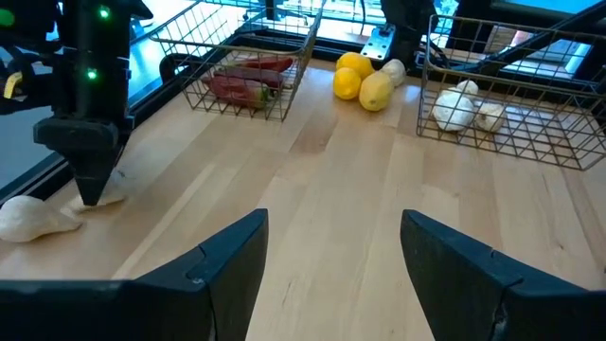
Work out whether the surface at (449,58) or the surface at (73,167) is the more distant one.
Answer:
The surface at (449,58).
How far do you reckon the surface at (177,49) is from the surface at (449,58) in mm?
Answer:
557 millimetres.
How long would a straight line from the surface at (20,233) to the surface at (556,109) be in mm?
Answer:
792 millimetres.
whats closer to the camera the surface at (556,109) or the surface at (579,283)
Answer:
The surface at (579,283).
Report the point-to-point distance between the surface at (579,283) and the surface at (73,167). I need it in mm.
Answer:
521 millimetres.
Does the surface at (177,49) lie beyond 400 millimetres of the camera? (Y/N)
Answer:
Y.
